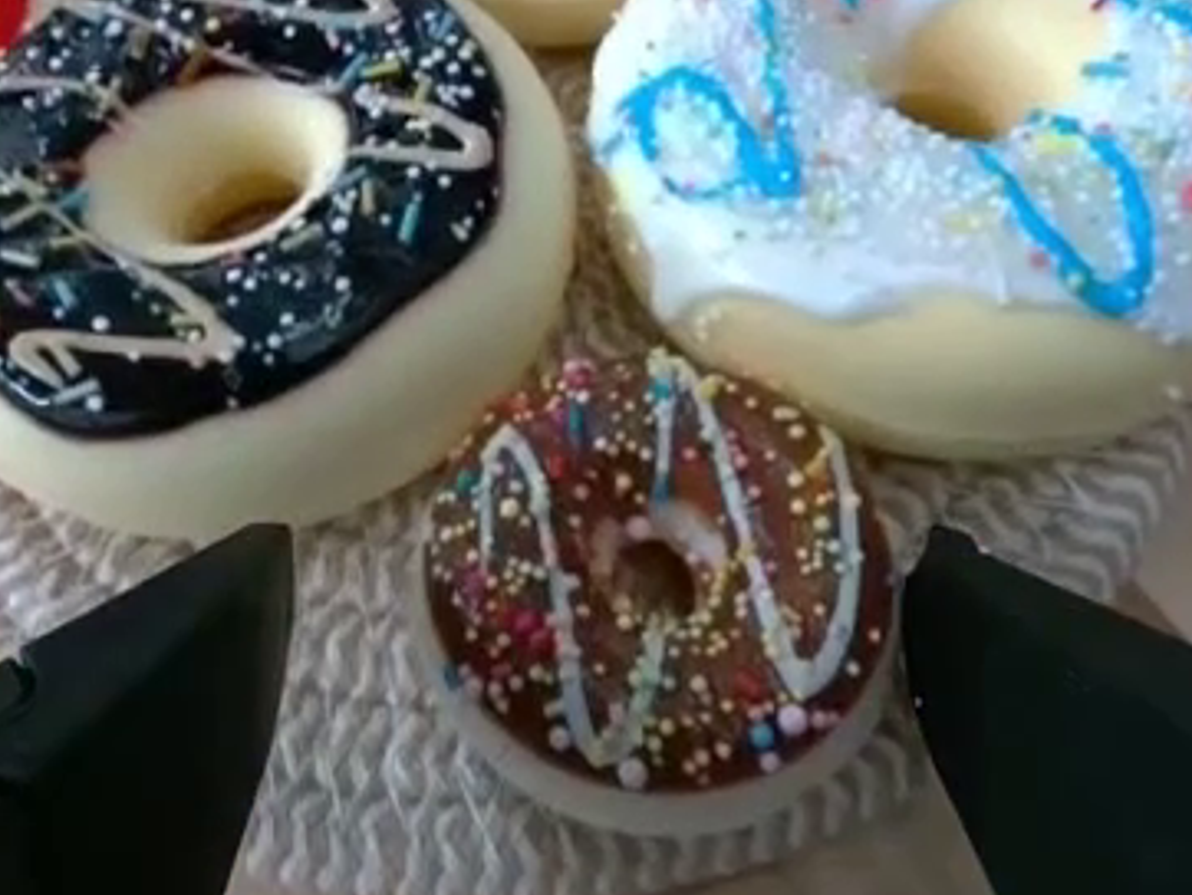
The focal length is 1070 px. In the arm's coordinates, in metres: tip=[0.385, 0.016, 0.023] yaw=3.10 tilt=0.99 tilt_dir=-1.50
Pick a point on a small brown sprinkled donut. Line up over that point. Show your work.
Small brown sprinkled donut: at (656, 580)
Where the gripper would land: (617, 588)
Gap right in the image: about 0.004 m
Gap up in the image: about -0.004 m
Image right, in the arm's axes = (cos(yaw), sin(yaw)) = (cos(3.10), sin(3.10)) = (-0.999, 0.042)
Image up, in the arm's axes = (-sin(yaw), cos(yaw)) = (-0.042, -0.999)
Move = gap right * image right + gap up * image up = 0.004 * (-0.999, 0.042) + (-0.004) * (-0.042, -0.999) = (-0.004, 0.004) m
Goal = tip + move = (0.385, 0.016) + (-0.004, 0.004) = (0.381, 0.020) m
Length of the move = sqrt((-0.004)^2 + 0.004^2) = 0.006 m
Lined up before moving (within 0.02 m)? 0.006 < 0.02, so yes
